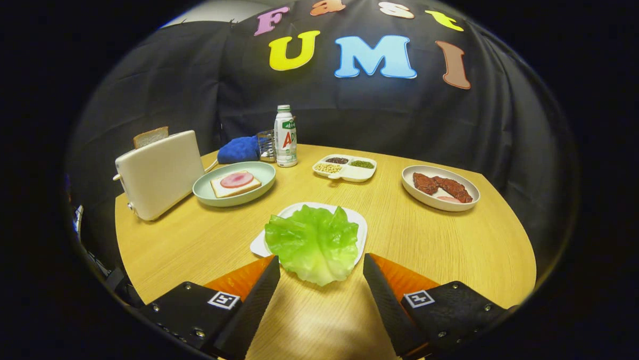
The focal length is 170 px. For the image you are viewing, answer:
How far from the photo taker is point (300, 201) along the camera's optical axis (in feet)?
1.11

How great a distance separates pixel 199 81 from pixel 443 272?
58.90 inches

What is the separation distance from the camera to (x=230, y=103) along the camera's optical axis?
1000 mm

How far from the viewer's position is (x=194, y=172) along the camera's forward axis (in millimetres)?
342

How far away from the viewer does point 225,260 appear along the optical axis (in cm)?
19.2

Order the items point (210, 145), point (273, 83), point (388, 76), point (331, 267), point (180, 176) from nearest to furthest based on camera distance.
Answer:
point (331, 267) < point (180, 176) < point (388, 76) < point (273, 83) < point (210, 145)

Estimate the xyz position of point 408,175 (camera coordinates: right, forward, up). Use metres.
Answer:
(0.225, 0.402, 0.016)

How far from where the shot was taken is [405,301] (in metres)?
0.06

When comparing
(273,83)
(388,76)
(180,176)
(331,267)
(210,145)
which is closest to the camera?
(331,267)

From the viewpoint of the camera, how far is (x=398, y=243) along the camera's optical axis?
0.736 feet

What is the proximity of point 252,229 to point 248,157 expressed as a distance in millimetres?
372

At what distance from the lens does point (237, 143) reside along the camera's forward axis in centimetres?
56.6

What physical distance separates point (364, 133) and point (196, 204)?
0.66 m

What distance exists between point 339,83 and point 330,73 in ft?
0.28

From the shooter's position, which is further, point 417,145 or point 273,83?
point 273,83

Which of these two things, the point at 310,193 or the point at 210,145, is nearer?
the point at 310,193

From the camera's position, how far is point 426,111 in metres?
0.54

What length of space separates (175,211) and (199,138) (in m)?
0.91

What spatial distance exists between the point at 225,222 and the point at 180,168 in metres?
0.19

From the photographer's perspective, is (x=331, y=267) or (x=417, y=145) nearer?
(x=331, y=267)

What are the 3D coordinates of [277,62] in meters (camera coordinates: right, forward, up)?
(-0.240, 0.742, 0.761)

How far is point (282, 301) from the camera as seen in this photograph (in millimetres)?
138

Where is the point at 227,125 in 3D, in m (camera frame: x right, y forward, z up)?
(-0.663, 1.079, 0.454)
